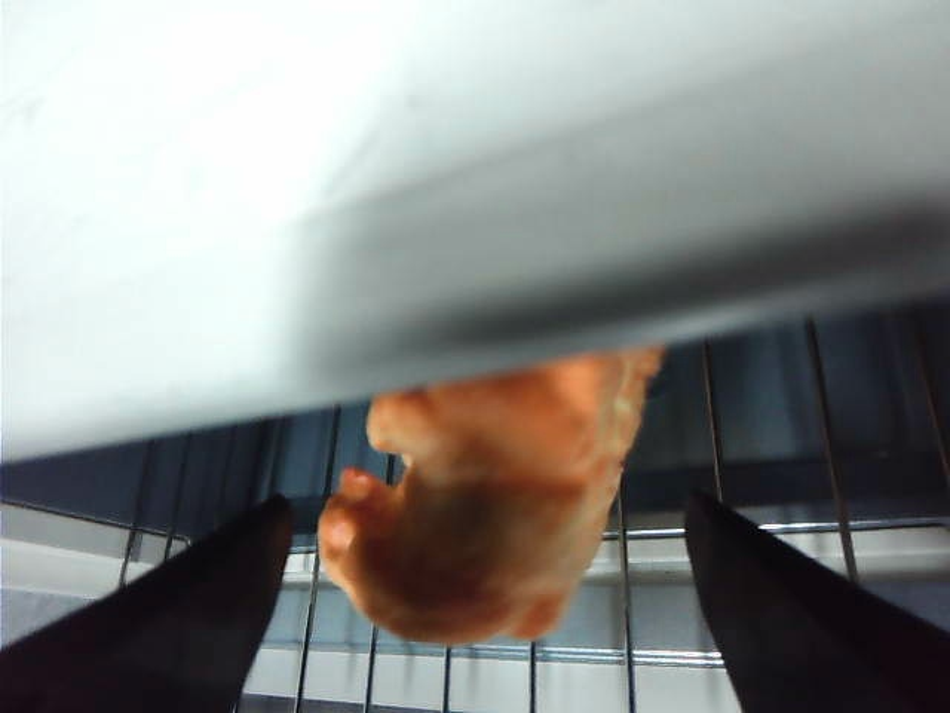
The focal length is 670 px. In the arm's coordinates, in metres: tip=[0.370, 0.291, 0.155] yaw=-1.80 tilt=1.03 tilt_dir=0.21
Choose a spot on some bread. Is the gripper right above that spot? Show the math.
Bread: pixel (489, 505)
Spot straight below the gripper: (492, 515)
Offset right in the picture ≈ -0.003 m
Offset up in the picture ≈ 0.003 m
Picture right, in the arm's axes = (cos(yaw), sin(yaw)) = (cos(-1.80), sin(-1.80)) = (-0.227, -0.974)
Picture up, in the arm's axes = (-sin(yaw), cos(yaw)) = (0.974, -0.227)
Move = offset right × picture right + offset up × picture up = -0.003 × (-0.227, -0.974) + 0.003 × (0.974, -0.227) = (0.004, 0.002) m
Target = tip + move = (0.370, 0.291) + (0.004, 0.002) = (0.374, 0.293) m
Distance to move = √(0.004² + 0.002²) = 0.004 m
Lined up (within 0.02 m)? 0.004 < 0.02, so yes
